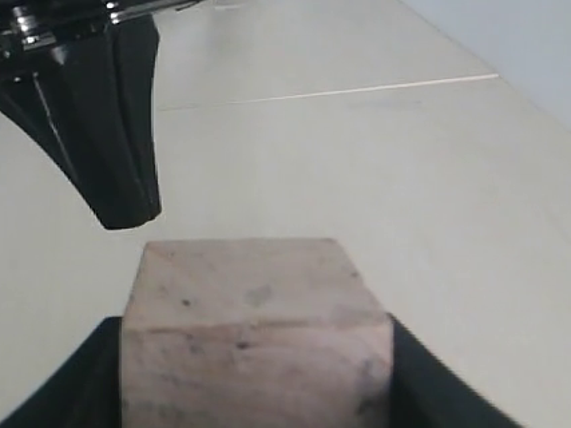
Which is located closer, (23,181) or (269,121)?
(23,181)

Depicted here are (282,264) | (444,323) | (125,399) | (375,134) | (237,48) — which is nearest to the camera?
(125,399)

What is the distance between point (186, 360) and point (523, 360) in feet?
1.281

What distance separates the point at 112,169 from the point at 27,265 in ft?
1.096

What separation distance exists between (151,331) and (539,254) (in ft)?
1.613

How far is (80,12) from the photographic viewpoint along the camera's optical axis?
0.737ft

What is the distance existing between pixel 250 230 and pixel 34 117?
0.345 metres

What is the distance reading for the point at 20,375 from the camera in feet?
1.435

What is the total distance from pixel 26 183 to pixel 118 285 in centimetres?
21.2

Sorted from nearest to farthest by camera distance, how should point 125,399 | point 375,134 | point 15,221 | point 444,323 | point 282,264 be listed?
point 125,399, point 282,264, point 444,323, point 15,221, point 375,134

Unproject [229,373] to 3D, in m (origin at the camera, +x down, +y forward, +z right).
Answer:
(0.022, 0.093, -0.008)

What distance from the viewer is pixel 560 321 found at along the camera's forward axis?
46.9 centimetres

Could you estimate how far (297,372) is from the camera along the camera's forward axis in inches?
3.69

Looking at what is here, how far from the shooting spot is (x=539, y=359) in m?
0.440

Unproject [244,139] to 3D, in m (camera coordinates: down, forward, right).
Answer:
(-0.082, 0.721, -0.046)

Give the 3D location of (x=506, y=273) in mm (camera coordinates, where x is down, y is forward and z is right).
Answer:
(44, 513, 165)

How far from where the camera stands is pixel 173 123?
765 millimetres

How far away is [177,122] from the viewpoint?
768mm

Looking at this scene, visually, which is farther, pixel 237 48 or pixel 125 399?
pixel 237 48

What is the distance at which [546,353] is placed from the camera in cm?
44.4

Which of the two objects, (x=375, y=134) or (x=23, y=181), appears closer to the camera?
(x=23, y=181)

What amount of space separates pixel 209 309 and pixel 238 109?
710mm

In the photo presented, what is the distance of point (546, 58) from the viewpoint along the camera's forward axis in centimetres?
72.0
